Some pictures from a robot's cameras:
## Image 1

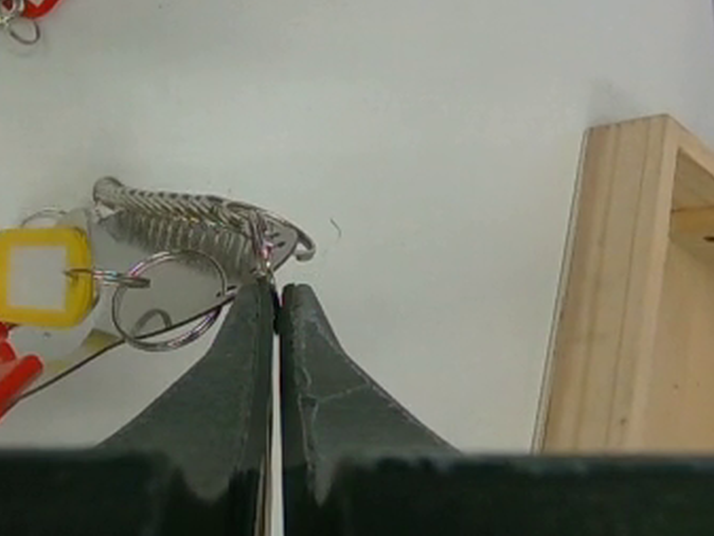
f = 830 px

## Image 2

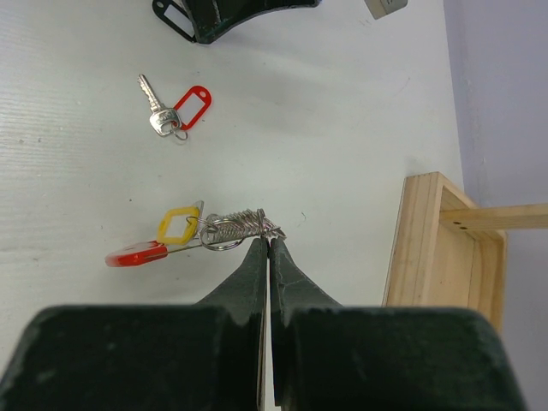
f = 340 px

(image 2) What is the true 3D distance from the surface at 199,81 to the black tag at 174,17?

2.3 inches

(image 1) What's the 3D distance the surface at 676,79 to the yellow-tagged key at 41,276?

19.7 inches

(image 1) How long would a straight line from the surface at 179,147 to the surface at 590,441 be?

10.0 inches

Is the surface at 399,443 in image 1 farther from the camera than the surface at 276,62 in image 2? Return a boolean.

false

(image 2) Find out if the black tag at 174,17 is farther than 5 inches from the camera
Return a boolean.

true

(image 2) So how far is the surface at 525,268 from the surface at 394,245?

11.0 inches

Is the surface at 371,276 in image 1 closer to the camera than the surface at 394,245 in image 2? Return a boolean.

true

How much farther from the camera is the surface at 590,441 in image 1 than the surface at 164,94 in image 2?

5.6 inches

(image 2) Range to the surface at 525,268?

21.7 inches

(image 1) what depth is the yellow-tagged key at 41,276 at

7.7 inches

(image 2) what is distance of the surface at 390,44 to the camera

19.6 inches

